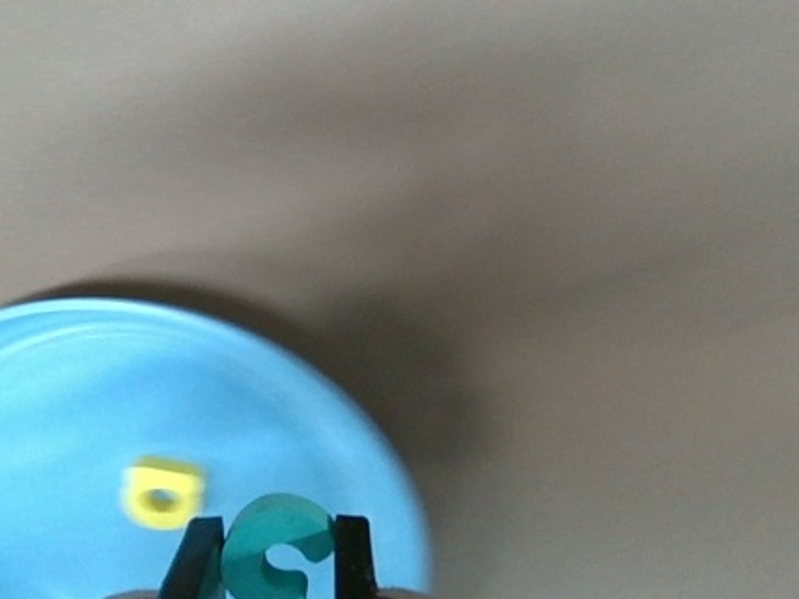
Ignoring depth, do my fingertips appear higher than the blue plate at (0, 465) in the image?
no
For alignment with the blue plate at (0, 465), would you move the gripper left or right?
left
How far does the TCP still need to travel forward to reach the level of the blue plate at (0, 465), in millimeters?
85
